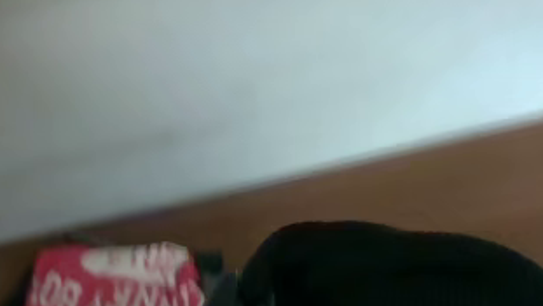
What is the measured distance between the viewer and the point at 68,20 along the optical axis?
24.25 inches

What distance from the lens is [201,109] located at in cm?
72.3

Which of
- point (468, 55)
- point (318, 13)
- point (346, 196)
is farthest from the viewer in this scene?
point (346, 196)

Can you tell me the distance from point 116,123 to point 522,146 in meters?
0.54

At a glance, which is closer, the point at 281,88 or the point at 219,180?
the point at 281,88

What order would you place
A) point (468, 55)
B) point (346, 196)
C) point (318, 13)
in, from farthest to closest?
point (346, 196)
point (468, 55)
point (318, 13)

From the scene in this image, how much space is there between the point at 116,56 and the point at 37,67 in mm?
95

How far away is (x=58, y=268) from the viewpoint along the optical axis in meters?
0.64

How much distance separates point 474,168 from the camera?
2.464ft

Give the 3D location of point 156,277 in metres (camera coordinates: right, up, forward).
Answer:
(-0.126, -0.133, 0.626)

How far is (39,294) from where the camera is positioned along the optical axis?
2.018 ft

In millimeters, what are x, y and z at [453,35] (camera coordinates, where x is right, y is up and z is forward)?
(217, 141, 675)

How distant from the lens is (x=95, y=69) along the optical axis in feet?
2.18

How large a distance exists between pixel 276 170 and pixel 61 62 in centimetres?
32.7

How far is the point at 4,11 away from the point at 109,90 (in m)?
0.15

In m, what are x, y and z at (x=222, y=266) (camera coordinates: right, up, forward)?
(-0.062, -0.139, 0.721)

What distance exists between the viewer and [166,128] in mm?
743

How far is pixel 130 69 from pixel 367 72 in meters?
0.29

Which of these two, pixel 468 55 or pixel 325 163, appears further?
pixel 325 163

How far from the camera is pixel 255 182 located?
0.83m

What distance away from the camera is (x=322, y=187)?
0.79 m

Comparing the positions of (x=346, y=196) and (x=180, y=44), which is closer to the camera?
(x=180, y=44)

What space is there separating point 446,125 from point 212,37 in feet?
1.14
